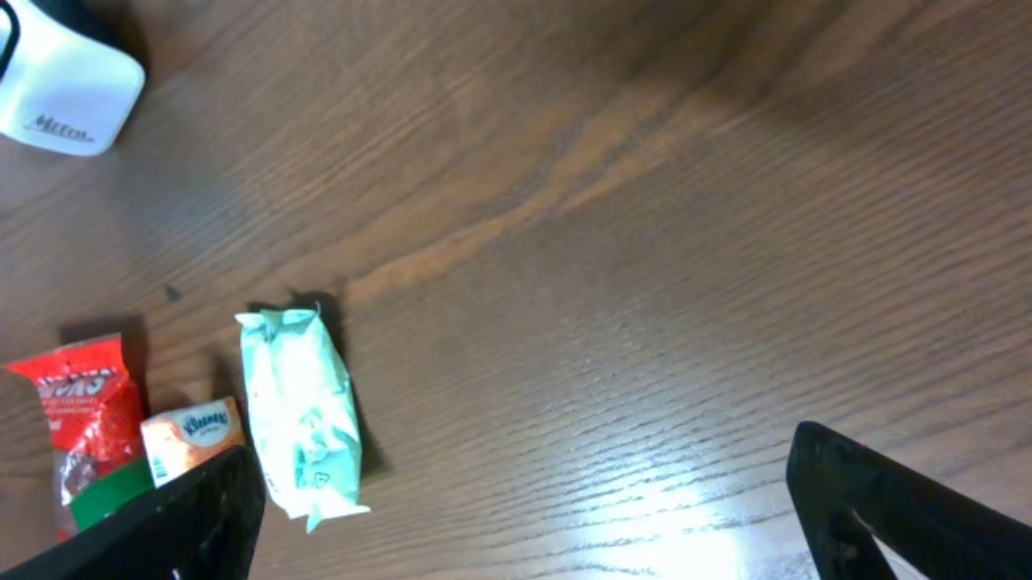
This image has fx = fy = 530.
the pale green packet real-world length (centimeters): 12
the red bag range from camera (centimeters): 36
